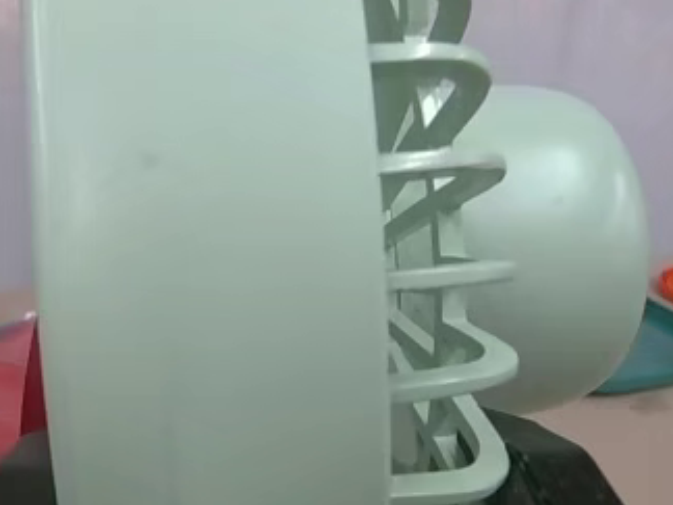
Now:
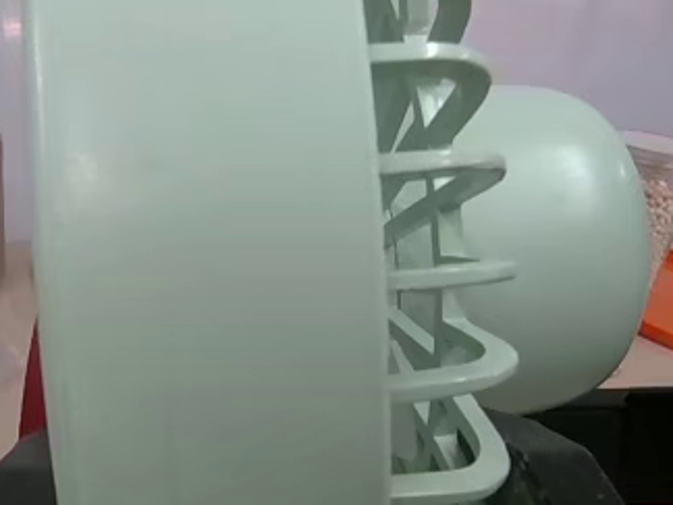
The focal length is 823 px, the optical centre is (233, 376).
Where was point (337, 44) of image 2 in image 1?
moved
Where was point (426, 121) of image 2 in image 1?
on the gripper
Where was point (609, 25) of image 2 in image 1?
out of view
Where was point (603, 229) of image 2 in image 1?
moved
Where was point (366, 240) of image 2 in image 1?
moved
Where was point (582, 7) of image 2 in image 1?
out of view
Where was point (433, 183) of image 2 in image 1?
on the gripper
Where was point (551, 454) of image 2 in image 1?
on the gripper
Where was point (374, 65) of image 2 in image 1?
on the gripper
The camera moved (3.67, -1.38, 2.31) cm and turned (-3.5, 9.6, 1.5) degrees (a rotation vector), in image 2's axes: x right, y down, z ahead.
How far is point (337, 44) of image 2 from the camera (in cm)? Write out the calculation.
In image 1: it moved, so can't triangulate
Depth by eye ≈ 6.0 cm
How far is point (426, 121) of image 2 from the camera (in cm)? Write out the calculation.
In image 1: it moves with the camera, so can't triangulate
Depth by eye ≈ 7.6 cm
